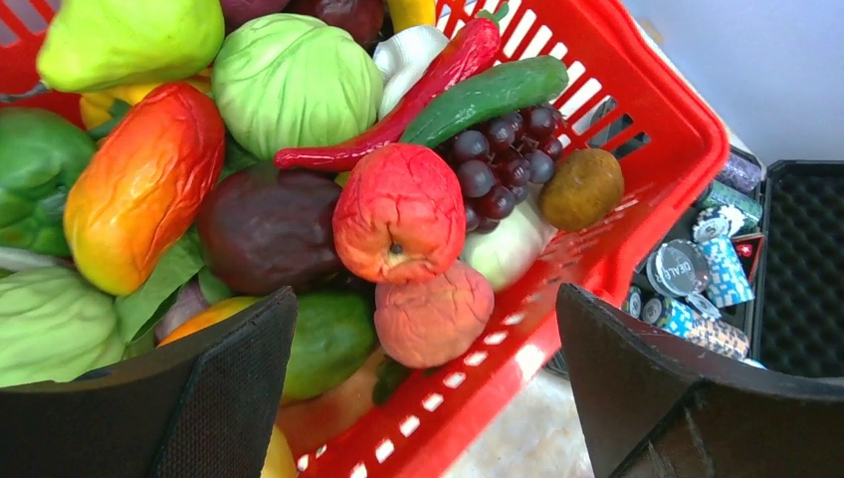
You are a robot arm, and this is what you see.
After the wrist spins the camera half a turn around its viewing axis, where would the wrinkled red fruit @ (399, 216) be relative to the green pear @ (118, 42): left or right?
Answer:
Left
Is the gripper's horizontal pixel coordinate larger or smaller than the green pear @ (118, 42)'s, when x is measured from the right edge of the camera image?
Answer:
Smaller
